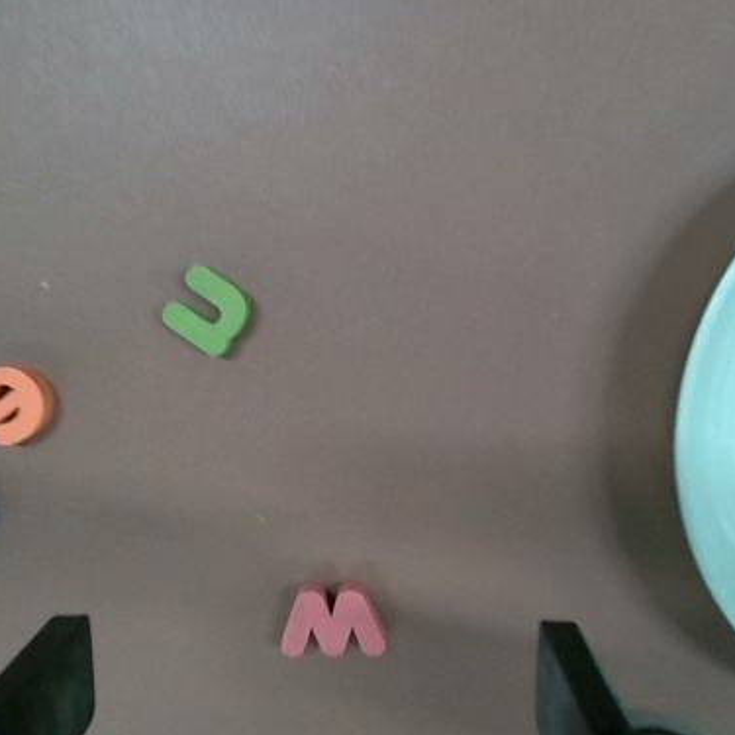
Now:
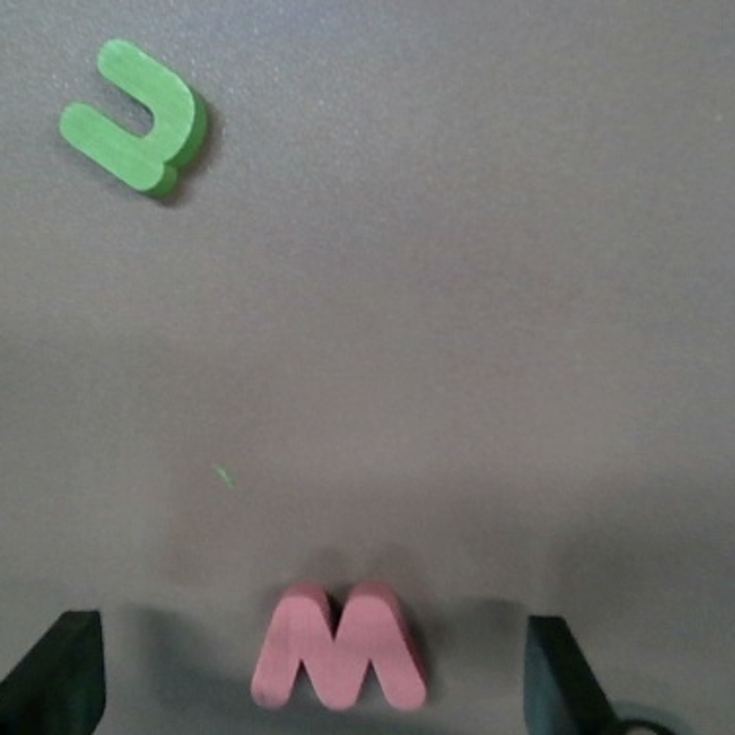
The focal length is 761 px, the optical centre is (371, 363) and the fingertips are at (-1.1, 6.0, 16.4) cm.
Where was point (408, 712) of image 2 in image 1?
[375, 657]
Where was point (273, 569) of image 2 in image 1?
[293, 574]
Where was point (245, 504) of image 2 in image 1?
[275, 536]
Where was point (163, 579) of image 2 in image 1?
[224, 580]
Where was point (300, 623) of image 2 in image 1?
[310, 607]
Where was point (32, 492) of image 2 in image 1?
[140, 530]
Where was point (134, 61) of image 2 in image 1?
[208, 279]
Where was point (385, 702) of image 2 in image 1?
[360, 652]
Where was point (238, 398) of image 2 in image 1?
[270, 473]
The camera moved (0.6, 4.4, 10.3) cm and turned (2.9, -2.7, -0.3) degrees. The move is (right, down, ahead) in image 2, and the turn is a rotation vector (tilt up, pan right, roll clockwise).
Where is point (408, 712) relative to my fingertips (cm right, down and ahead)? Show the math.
Same point in image 1: (375, 657)
Lens distortion: small
With the camera's turn undone = (375, 657) rotated by (-2.9, 2.7, 0.3) degrees = (410, 703)
Disparity in y = 703 - 712 = -9 px, too small to triangulate
Estimated depth ~ 15.8 cm
Right of the camera = (x - centre x) * depth / focal length = (408 - 371) * 15.8 / 761 = 0.8 cm
Down from the camera = (y - centre y) * depth / focal length = (712 - 363) * 15.8 / 761 = 7.2 cm
From the fingertips = (right, down, depth) - fingertips = (0.8, 7.2, 15.8) - (-1.1, 6.0, 16.4) = (1.9, 1.2, -0.6) cm
Would closing now pinch that exact spot? maybe
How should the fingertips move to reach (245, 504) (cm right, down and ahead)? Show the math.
Same point in image 1: (275, 536)
Lens distortion: small
With the camera's turn undone = (275, 536) rotated by (-2.9, 2.7, 0.3) degrees = (309, 576)
Disparity in y = 576 - 504 = 72 px
Pixels from centre = 576 - 363 = 213 px
Depth = (focal length * move down - pixels from centre * move ahead) / disparity = (761 * 4.4 - 213 * 10.3) / 72 = (3348.4 - 2193.9) / 72 = 1154.5 / 72 = 16.0 cm
Right of the camera = (x - centre x) * depth / focal length = (245 - 371) * 16.0 / 761 = -2.6 cm
Down from the camera = (y - centre y) * depth / focal length = (504 - 363) * 16.0 / 761 = 3.0 cm
From the fingertips = (right, down, depth) - fingertips = (-2.6, 3.0, 16.0) - (-1.1, 6.0, 16.4) = (-1.5, -3.0, -0.4) cm
Would closing now pinch that exact spot? no
